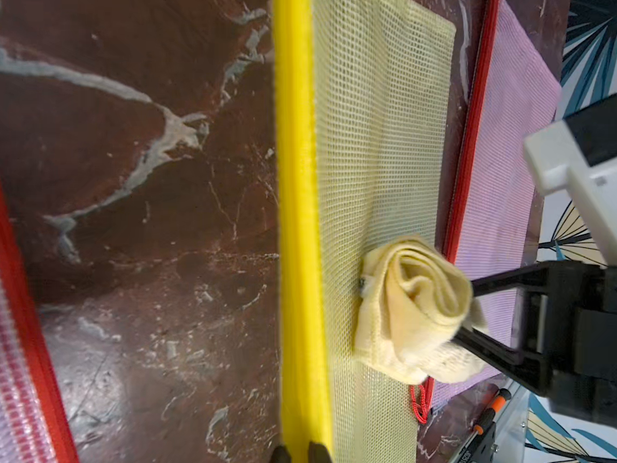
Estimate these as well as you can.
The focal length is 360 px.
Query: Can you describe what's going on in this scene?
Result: A robot arm with a black gripper is at a rolled, pale yellow cloth on a mesh piece with a bright yellow edge. Other mesh pieces with red edges lie nearby on a brown marbled surface. A leaf-patterned backdrop and an orange-and-black object are visible at the right.
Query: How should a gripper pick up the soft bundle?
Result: Pinch it gently across its thickest part and lift slowly so it doesn't unroll.
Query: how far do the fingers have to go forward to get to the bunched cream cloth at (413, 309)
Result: 9.5 cm.
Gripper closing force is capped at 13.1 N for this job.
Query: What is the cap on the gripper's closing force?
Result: 13.1 N
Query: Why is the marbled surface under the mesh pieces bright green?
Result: It isn't green; it's reddish brown.
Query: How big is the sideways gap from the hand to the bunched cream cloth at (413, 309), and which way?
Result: Right 6.1 cm.
